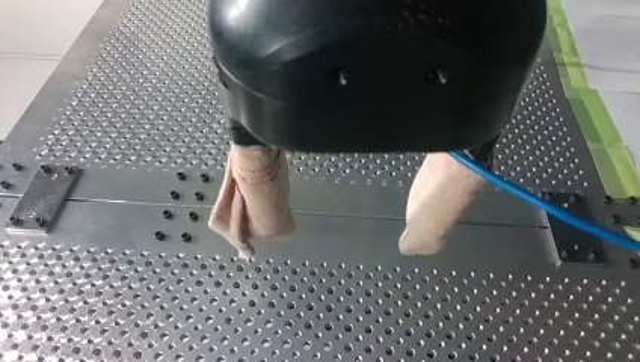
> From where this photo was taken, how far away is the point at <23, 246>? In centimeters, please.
52.0 cm
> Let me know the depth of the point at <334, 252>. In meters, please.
0.517 m
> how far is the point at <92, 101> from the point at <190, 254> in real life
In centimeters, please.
32.5 cm
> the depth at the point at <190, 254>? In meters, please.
0.516 m
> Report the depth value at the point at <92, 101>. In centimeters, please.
67.9 cm
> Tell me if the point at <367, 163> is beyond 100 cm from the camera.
No
